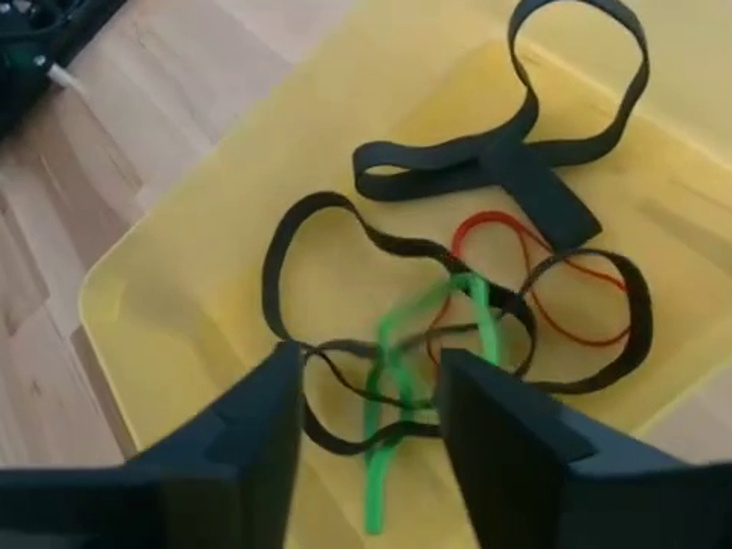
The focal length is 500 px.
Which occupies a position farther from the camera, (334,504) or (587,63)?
(587,63)

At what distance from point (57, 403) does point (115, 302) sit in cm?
11.5

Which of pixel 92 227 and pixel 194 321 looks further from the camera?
pixel 92 227

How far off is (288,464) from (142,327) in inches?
7.03

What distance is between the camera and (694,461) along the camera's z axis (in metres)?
0.18

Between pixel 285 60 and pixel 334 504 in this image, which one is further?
pixel 285 60

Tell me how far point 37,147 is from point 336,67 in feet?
0.96

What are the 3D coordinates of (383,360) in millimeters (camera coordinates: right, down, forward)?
(7, 38, 222)

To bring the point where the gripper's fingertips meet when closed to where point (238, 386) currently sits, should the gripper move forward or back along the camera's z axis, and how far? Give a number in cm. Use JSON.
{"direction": "back", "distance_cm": 2.9}

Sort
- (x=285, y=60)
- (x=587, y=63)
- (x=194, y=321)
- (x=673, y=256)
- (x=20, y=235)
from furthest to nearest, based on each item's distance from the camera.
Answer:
(x=20, y=235) > (x=285, y=60) > (x=194, y=321) > (x=587, y=63) > (x=673, y=256)

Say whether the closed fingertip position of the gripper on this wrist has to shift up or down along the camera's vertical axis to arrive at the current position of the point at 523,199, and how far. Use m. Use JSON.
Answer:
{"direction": "up", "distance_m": 0.050}

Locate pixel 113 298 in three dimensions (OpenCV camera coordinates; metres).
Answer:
(-0.119, 0.011, 0.223)

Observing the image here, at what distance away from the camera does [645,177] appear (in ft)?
0.70

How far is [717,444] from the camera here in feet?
0.59

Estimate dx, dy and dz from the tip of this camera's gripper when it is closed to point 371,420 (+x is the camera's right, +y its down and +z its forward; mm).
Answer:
(0, 45, 107)

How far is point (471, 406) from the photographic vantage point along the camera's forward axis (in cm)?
8.5

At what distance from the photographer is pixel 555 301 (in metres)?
0.21

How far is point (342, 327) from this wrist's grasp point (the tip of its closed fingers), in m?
0.13

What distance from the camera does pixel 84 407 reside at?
0.28 meters

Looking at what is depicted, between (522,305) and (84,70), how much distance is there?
15.12 inches

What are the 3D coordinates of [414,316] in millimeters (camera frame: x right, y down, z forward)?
(21, 19, 227)

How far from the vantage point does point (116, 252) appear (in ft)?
0.70

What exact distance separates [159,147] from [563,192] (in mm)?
255

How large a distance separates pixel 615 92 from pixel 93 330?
0.25 m

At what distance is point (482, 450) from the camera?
0.266 feet

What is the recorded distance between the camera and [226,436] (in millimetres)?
63

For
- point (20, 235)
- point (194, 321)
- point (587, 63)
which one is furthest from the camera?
point (20, 235)
